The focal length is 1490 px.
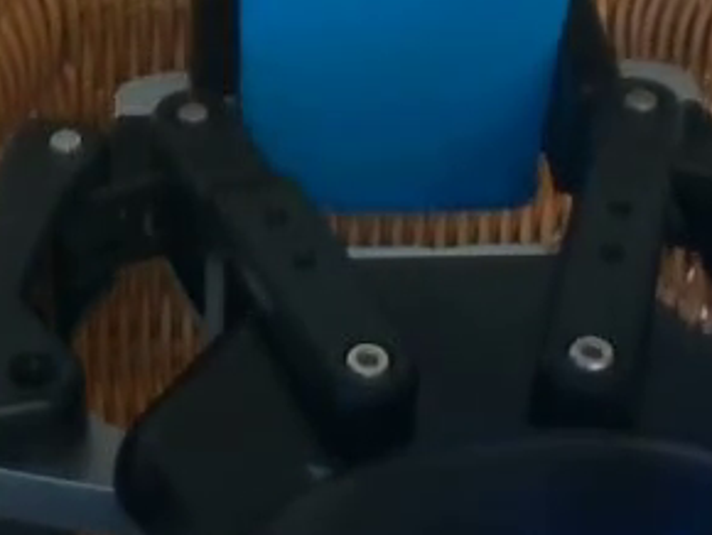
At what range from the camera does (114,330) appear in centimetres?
37.5

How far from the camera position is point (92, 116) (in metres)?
0.339

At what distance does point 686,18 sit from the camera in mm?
328

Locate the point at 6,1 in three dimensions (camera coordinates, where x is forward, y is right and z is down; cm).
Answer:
(30.2, -7.2, -5.5)

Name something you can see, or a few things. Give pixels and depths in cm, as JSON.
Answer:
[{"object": "blue cube", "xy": [401, 11], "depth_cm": 19.8}]

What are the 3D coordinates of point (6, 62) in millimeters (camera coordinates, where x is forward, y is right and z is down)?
(304, -72, -43)

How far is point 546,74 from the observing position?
20.7 centimetres

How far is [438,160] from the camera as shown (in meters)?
0.213

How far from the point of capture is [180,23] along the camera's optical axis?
333mm

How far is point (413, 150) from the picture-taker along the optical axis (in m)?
0.211

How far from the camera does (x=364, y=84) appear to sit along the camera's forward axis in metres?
0.204
